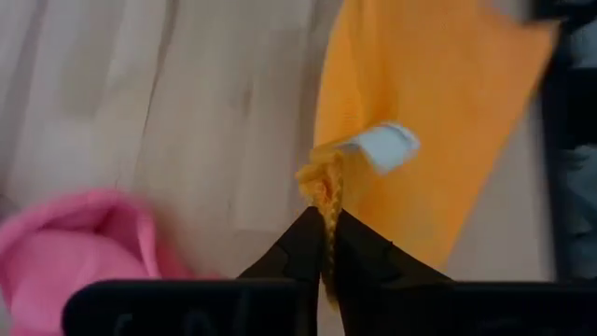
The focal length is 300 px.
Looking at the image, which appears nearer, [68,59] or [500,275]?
[500,275]

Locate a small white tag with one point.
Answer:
[382,147]

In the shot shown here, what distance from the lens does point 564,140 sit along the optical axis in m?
0.252

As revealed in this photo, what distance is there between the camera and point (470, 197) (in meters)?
0.244

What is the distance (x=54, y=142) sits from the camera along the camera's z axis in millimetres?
264

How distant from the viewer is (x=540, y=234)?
237 millimetres

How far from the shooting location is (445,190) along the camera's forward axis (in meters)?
0.244

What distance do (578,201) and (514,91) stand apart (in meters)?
0.103

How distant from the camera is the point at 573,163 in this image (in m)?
0.247

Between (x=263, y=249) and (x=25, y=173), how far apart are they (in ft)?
0.715

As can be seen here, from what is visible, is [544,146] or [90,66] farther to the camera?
[90,66]

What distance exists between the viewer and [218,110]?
0.267 metres

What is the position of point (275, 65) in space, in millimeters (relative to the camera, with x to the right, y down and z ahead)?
(-23, -95, 275)

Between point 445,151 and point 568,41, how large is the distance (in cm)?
15.4

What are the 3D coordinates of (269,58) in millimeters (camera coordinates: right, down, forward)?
(-29, -103, 277)

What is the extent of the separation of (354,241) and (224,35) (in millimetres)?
267

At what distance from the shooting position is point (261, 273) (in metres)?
0.061
